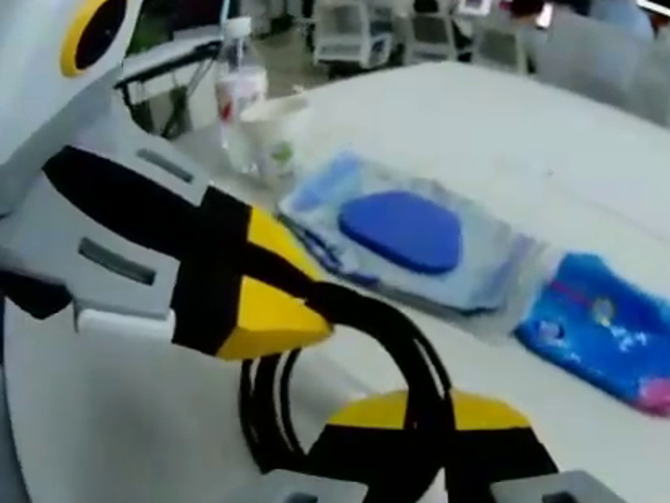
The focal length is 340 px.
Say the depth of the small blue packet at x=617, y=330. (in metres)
Looks like 0.162 m.

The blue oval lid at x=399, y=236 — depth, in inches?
I'd estimate 10.1 in.

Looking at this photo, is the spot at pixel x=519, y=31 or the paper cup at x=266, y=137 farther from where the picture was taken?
The spot at pixel x=519, y=31 lies farther out.

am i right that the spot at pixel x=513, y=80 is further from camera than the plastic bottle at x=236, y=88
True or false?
True.

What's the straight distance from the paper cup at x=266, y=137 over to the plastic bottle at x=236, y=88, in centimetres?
Around 7.7 cm.

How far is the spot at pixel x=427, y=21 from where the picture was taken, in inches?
88.3 in, roughly.

